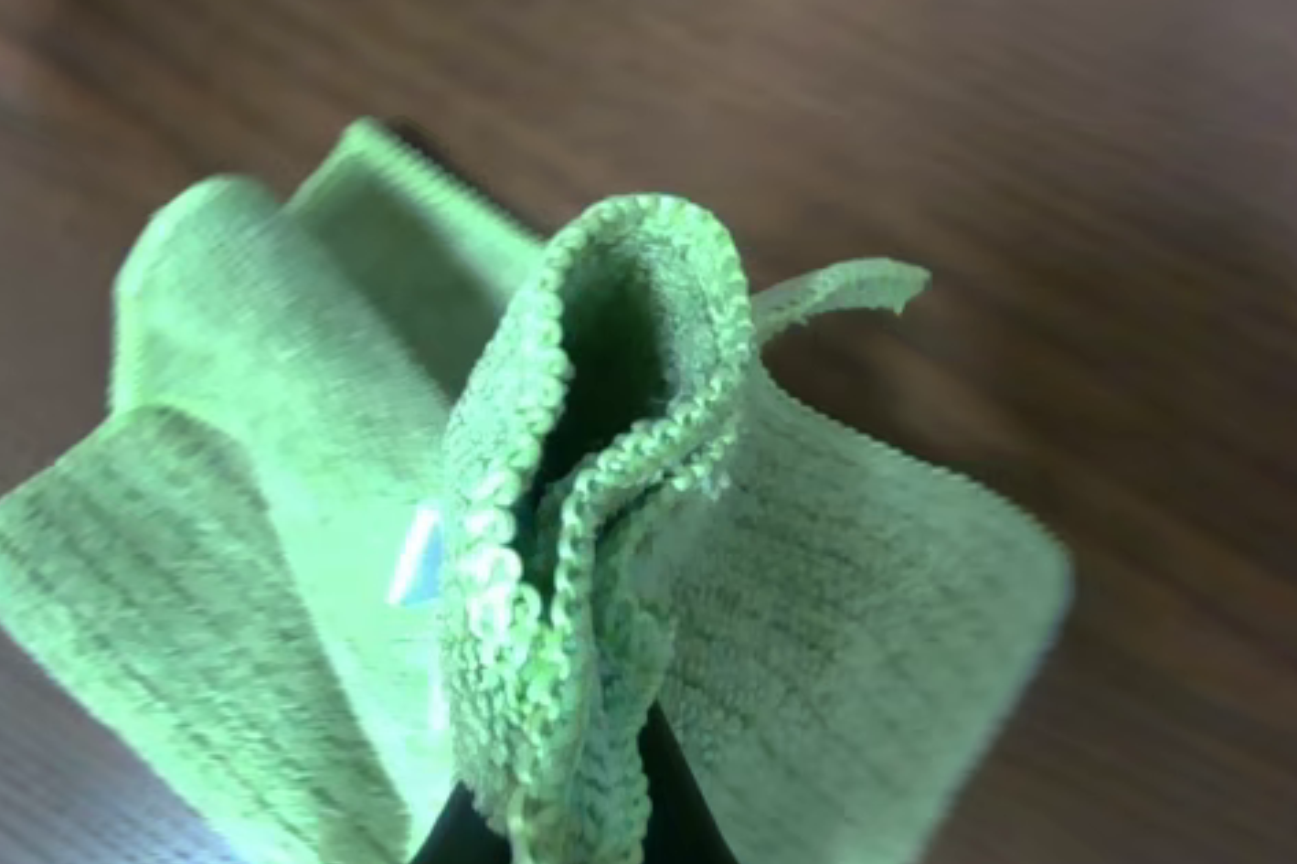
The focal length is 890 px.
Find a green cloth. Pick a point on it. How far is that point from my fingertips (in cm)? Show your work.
Where the fingertips would meet: at (571, 756), depth ≈ 9.5 cm
Green cloth: at (390, 355), depth ≈ 15.9 cm
Forward = object depth − fingertip depth = 15.9 − 9.5 = 6.4 cm
Right of the fingertips ≈ -3.2 cm
Down from the fingertips ≈ -4.8 cm
Distance = √(forward² + right² + down²) = √(6.4² + (-3.2)² + (-4.8)²) = 8.6 cm
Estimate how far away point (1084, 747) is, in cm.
17.5
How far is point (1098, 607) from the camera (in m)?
0.18
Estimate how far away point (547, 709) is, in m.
0.07
